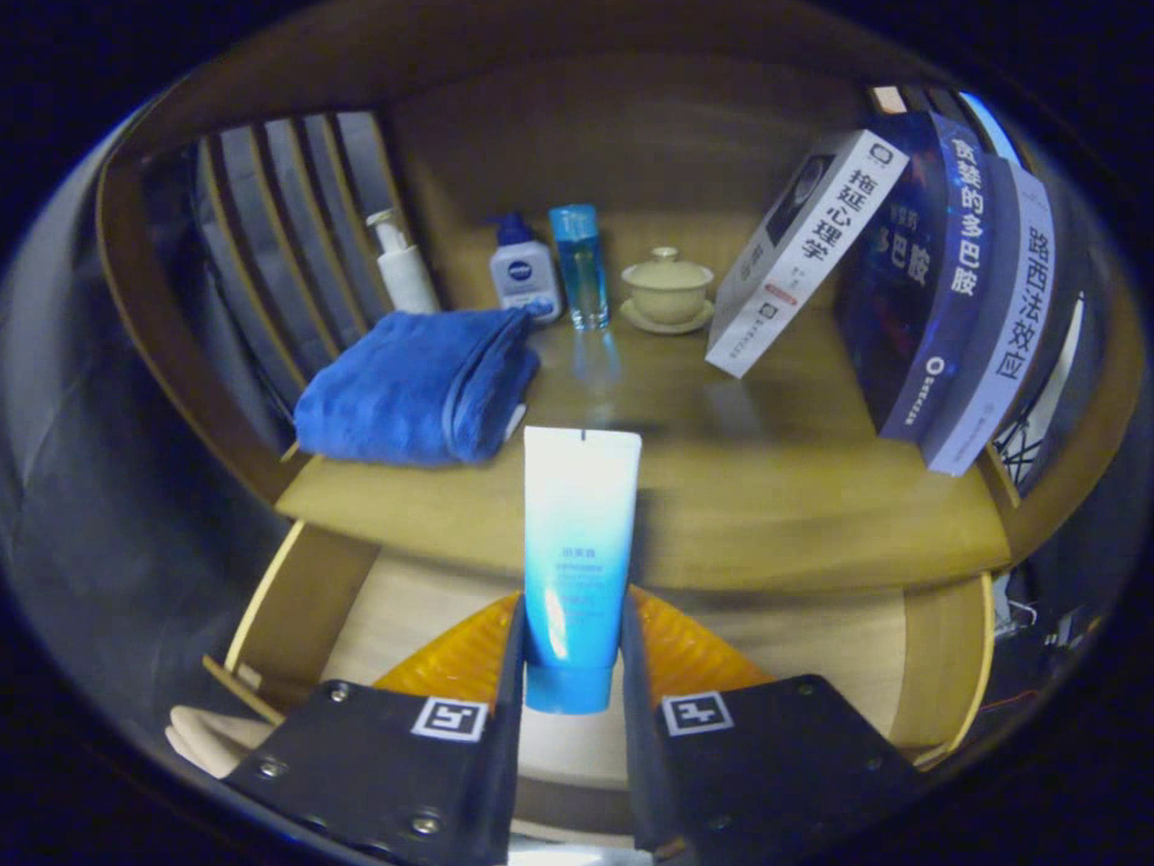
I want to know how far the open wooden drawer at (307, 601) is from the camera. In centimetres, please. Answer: 25.7 cm
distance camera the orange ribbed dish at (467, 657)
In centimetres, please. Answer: 8.8 cm
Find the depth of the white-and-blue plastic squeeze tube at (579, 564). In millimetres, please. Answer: 120 mm
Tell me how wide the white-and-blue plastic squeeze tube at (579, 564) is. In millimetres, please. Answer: 33 mm
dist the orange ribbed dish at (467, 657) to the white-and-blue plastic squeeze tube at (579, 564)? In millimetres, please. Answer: 48 mm
